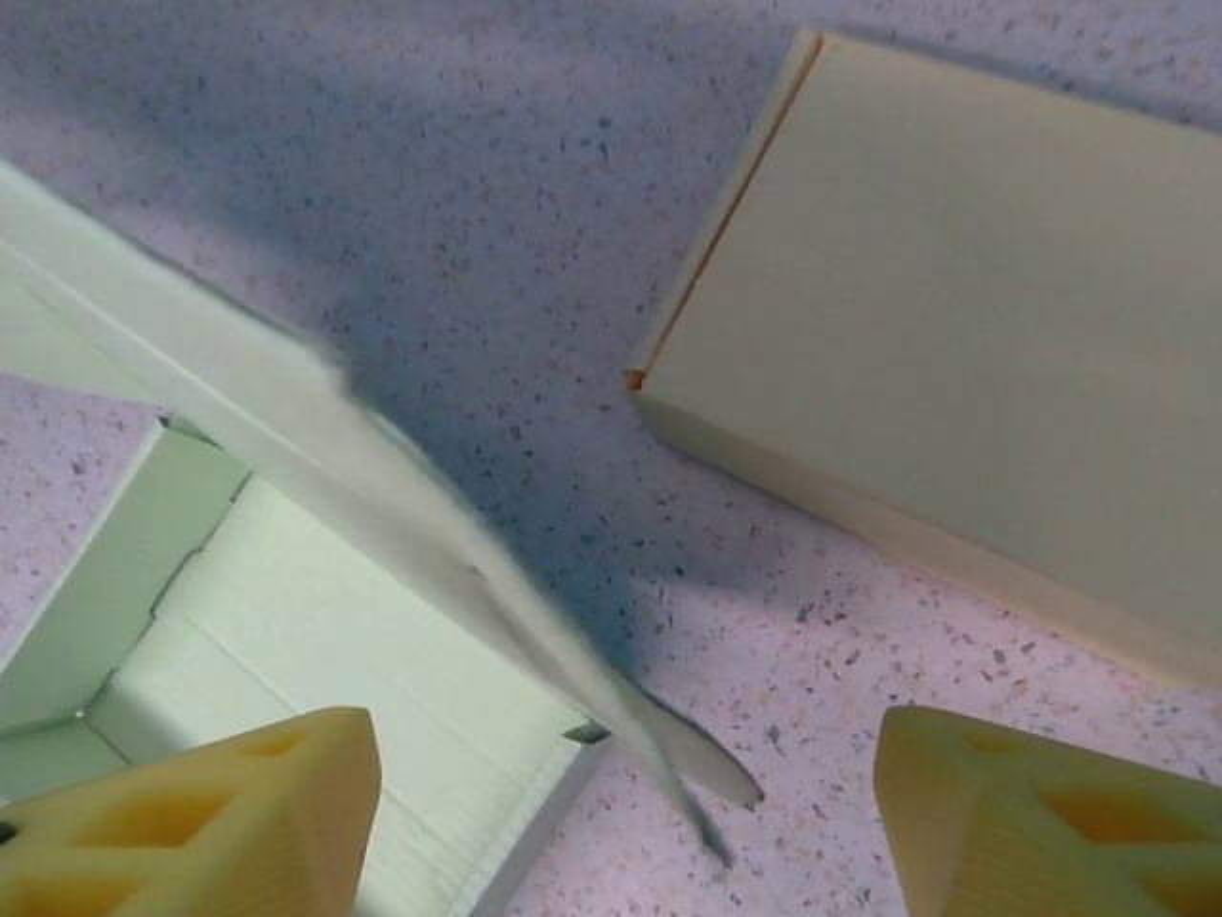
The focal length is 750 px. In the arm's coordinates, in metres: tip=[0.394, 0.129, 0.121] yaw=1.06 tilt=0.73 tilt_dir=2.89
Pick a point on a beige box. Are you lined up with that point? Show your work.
Beige box: pixel (940, 329)
Where the gripper would land if lowered straight down: (716, 693)
Gap right in the picture ≈ 0.055 m
Gap up in the picture ≈ 0.078 m
Picture right, in the arm's axes = (cos(yaw), sin(yaw)) = (cos(1.06), sin(1.06)) = (0.489, 0.872)
Picture up, in the arm's axes = (-sin(yaw), cos(yaw)) = (-0.872, 0.489)
Move = gap right × picture right + gap up × picture up = 0.055 × (0.489, 0.872) + 0.078 × (-0.872, 0.489) = (-0.041, 0.086) m
New position = tip + move = (0.394, 0.129) + (-0.041, 0.086) = (0.353, 0.215) m
Length of the move = √((-0.041)² + 0.086²) = 0.095 m
Lined up (within 0.02 m)? 0.095 ≥ 0.02, so no
